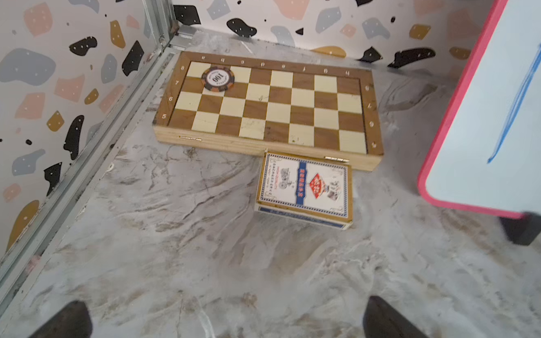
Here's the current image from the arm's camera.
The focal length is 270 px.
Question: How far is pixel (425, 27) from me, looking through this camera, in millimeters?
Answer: 382 mm

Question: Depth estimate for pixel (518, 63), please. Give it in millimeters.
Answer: 219 mm

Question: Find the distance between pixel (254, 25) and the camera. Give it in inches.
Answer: 17 in

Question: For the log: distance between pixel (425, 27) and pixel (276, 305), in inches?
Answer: 14 in

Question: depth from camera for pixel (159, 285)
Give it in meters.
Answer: 0.23 m

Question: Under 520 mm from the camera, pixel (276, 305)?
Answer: Yep

